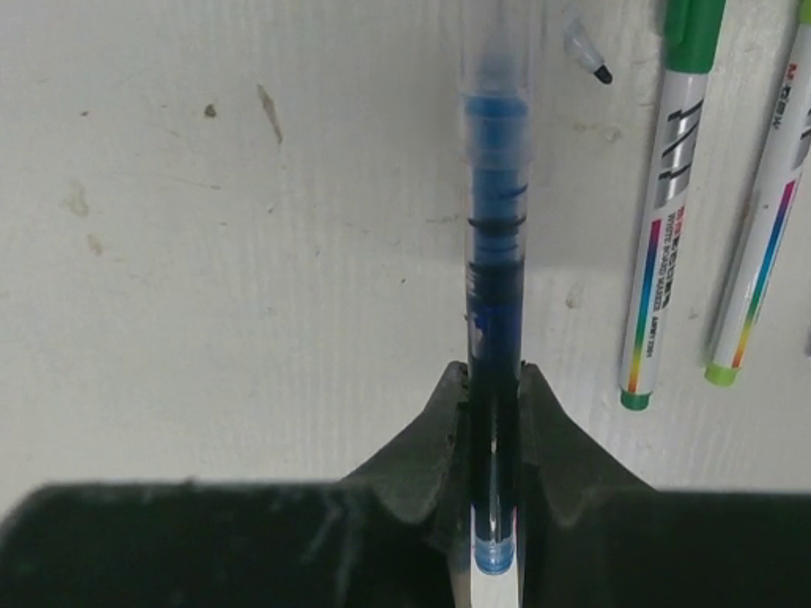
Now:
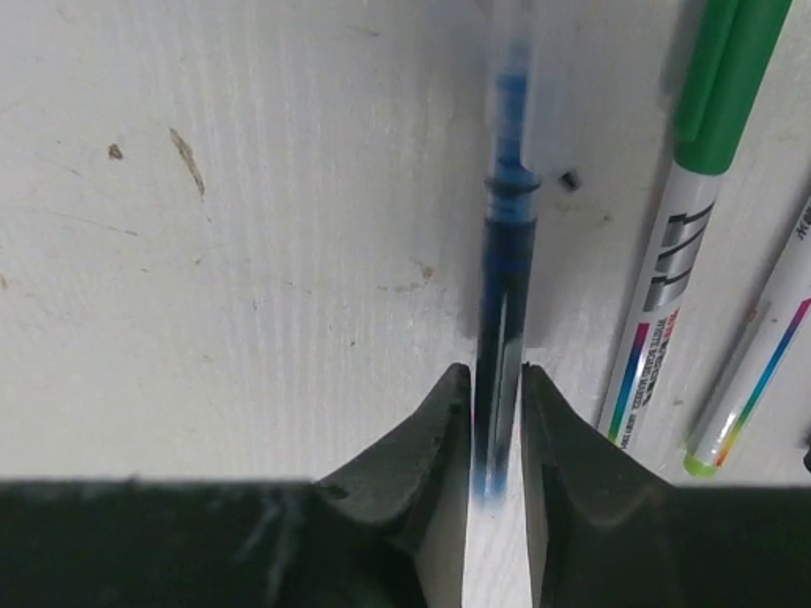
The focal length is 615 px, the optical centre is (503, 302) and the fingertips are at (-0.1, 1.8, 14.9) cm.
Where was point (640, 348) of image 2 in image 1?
[655, 247]
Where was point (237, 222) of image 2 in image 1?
[308, 167]
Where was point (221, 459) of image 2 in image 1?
[276, 424]
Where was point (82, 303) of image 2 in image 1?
[164, 263]
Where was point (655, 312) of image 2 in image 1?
[665, 207]
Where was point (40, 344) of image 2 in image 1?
[121, 311]
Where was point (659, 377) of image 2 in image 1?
[674, 275]
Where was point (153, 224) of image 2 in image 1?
[235, 177]
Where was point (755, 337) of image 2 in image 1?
[752, 227]
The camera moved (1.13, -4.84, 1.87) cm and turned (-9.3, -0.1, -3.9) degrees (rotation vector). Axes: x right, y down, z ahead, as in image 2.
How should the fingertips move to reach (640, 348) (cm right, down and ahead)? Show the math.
In image 1: (655, 247)
Lens distortion: small
Corrected for the turn = (655, 247) rotated by (9.3, 0.1, 3.9) degrees = (667, 155)
Disparity in y = 155 − 348 = -193 px
Pixels from centre = 155 − 302 = -147 px
Depth = (focal length × move down − pixels from centre × move ahead) / disparity = (615 × (-4.84) − (-147) × 1.87) / (-193) = (-2976.6 − (-274.89)) / (-193) = -2701.71 / (-193) = 14.0 cm
Right of the camera = (x − centre x) × depth / focal length = (640 − 503) × 14.0 / 615 = 3.1 cm
Down from the camera = (y − centre y) × depth / focal length = (348 − 302) × 14.0 / 615 = 1.0 cm
Offset = (right, down, depth) − fingertips = (3.1, 1.0, 14.0) − (-0.1, 1.8, 14.9) = (3.2, -0.8, -0.9) cm
Between the fingers? maybe
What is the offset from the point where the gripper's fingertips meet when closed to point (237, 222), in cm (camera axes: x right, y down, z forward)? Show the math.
In image 1: (308, 167)
Lens distortion: small
Corrected for the turn = (308, 167) rotated by (9.3, 0.1, 3.9) degrees = (313, 44)
Disparity in y = 44 − 222 = -178 px
Pixels from centre = 44 − 302 = -258 px
Depth = (focal length × move down − pixels from centre × move ahead) / disparity = (615 × (-4.84) − (-258) × 1.87) / (-178) = (-2976.6 − (-482.46)) / (-178) = -2494.14 / (-178) = 14.0 cm
Right of the camera = (x − centre x) × depth / focal length = (237 − 503) × 14.0 / 615 = -6.1 cm
Down from the camera = (y − centre y) × depth / focal length = (222 − 302) × 14.0 / 615 = -1.8 cm
Offset = (right, down, depth) − fingertips = (-6.1, -1.8, 14.0) − (-0.1, 1.8, 14.9) = (-6.0, -3.6, -0.9) cm
Between the fingers? no
